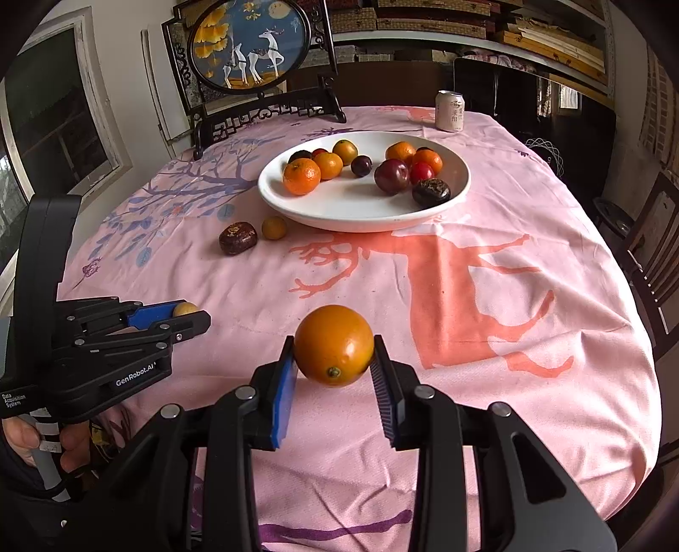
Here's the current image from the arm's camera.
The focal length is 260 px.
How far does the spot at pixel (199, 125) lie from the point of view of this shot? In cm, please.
about 51.4 cm
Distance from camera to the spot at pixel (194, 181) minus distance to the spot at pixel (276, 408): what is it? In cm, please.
about 34.9 cm
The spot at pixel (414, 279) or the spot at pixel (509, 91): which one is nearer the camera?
the spot at pixel (414, 279)
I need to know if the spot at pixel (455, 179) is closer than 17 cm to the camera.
no
